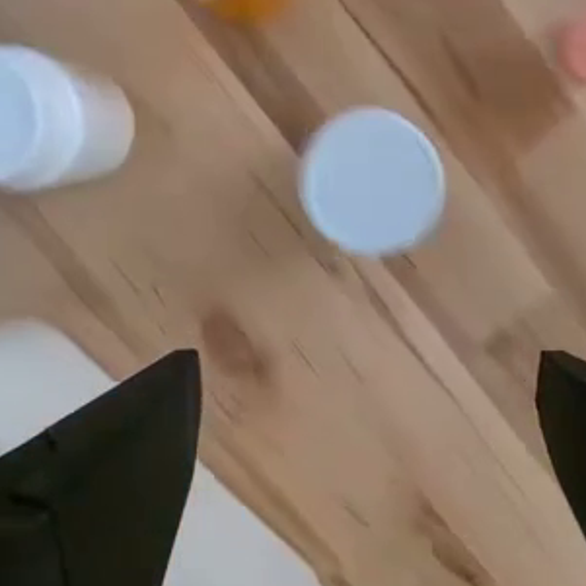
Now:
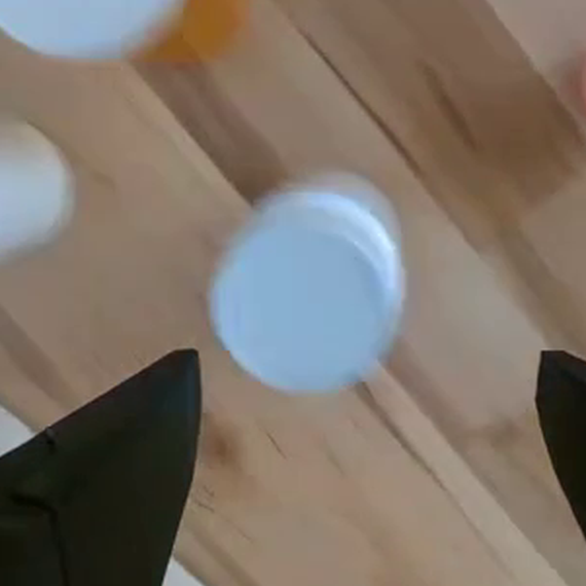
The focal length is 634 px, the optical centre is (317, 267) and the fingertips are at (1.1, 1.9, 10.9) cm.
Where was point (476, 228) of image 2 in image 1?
[477, 166]
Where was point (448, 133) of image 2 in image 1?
[458, 87]
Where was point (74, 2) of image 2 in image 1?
out of view
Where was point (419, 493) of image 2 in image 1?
[433, 406]
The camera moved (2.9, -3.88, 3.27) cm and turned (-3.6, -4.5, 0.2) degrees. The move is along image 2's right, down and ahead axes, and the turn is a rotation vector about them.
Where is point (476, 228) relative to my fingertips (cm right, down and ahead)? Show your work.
Same point in image 1: (477, 166)
Lens distortion: small
Corrected for the turn = (477, 166) rotated by (3.6, 4.5, -0.2) degrees = (533, 121)
Parallax in y = 121 - 228 = -107 px
Pixels from centre = 121 - 267 = -146 px
Depth = (focal length * move down - pixels from centre * move ahead) / parallax = (634 * (-3.88) - (-146) * 3.27) / (-107) = (-2459.92 - (-477.42)) / (-107) = -1982.5 / (-107) = 18.5 cm
Right of the camera = (x - centre x) * depth / focal length = (476 - 317) * 18.5 / 634 = 4.6 cm
Down from the camera = (y - centre y) * depth / focal length = (228 - 267) * 18.5 / 634 = -1.1 cm
From the fingertips = (right, down, depth) - fingertips = (4.6, -1.1, 18.5) - (1.1, 1.9, 10.9) = (3.5, -3.0, 7.6) cm
Between the fingers? no
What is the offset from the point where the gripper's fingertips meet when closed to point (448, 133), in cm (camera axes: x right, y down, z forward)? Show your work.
Same point in image 1: (458, 87)
Lens distortion: small
Corrected for the turn = (458, 87) rotated by (3.6, 4.5, -0.2) degrees = (514, 38)
Parallax in y = 38 - 133 = -95 px
Pixels from centre = 38 - 267 = -229 px
Depth = (focal length * move down - pixels from centre * move ahead) / parallax = (634 * (-3.88) - (-229) * 3.27) / (-95) = (-2459.92 - (-748.83)) / (-95) = -1711.09 / (-95) = 18.0 cm
Right of the camera = (x - centre x) * depth / focal length = (448 - 317) * 18.0 / 634 = 3.7 cm
Down from the camera = (y - centre y) * depth / focal length = (133 - 267) * 18.0 / 634 = -3.8 cm
From the fingertips = (right, down, depth) - fingertips = (3.7, -3.8, 18.0) - (1.1, 1.9, 10.9) = (2.6, -5.7, 7.1) cm
Between the fingers? no
